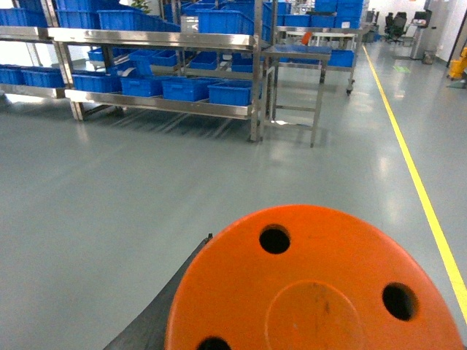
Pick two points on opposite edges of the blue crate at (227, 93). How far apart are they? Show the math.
True span ≈ 35.8 cm
Edge pixels: (209, 93), (251, 93)
Span in pixels = 251 - 209 = 42 px
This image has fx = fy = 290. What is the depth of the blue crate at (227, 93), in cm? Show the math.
Depth = focal length · true span / span in pixels = 290 · 35.8 / 42 = 247.2 cm
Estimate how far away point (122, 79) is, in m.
2.755
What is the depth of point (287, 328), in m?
0.068
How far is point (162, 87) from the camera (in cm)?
288.6
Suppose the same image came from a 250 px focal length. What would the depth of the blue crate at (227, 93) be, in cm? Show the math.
Depth = focal length · true span / span in pixels = 250 · 35.8 / 42 = 213.1 cm
